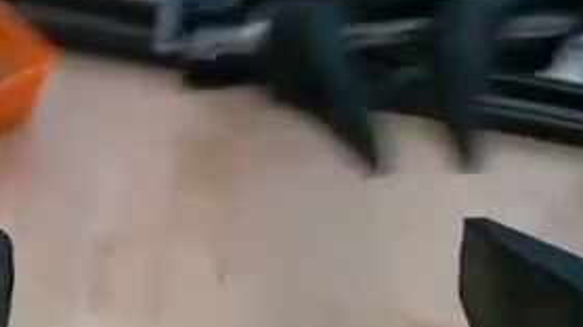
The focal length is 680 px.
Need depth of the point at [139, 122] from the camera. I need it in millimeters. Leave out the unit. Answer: 491
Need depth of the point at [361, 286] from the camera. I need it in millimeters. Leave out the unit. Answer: 451
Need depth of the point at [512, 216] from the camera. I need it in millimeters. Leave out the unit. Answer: 546
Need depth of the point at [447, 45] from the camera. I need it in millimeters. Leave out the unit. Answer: 287
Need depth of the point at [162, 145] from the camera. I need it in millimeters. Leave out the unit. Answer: 483
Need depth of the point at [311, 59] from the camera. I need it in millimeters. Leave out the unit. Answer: 279
